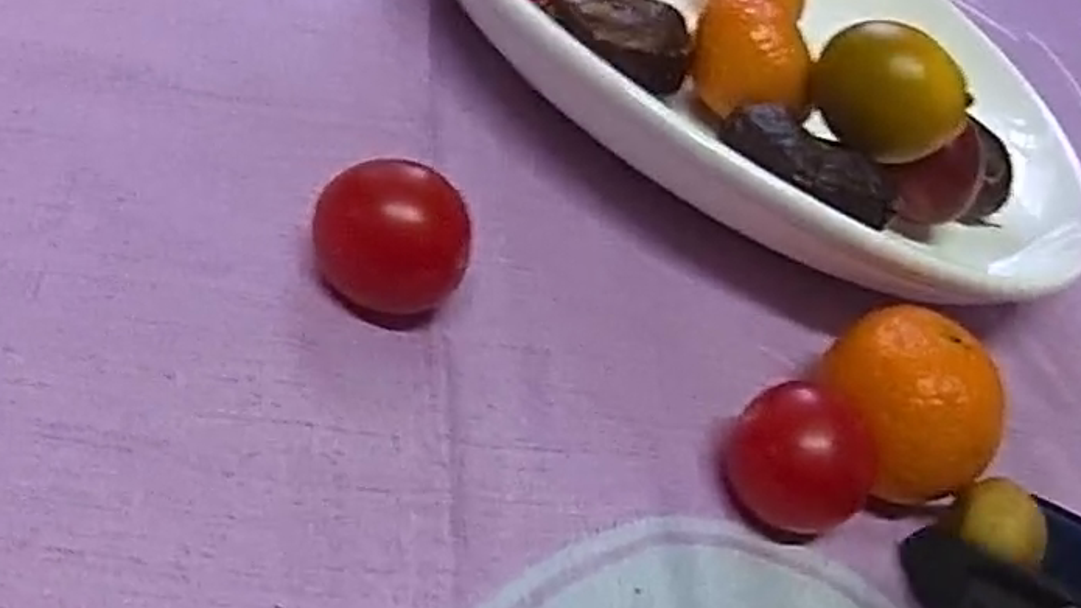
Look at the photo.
**Would you mind estimating how wide the red tomato at (388, 221) is?**
3.0 cm.

**How far off is the white plate at (1046, 235) from the red tomato at (388, 221)?**
23.0 cm.

**Where along the depth axis is the red tomato at (388, 221), counting from the camera?**
17.1 cm.

